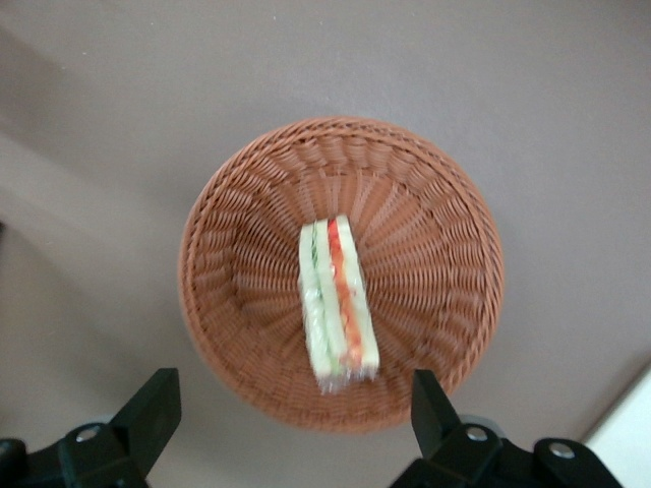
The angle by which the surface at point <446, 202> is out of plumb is 30°.
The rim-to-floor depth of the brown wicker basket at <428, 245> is 4.4 centimeters.
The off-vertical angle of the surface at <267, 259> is 85°.
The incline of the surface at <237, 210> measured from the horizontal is 61°.
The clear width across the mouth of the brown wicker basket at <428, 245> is 27.3 centimeters.
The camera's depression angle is 80°.
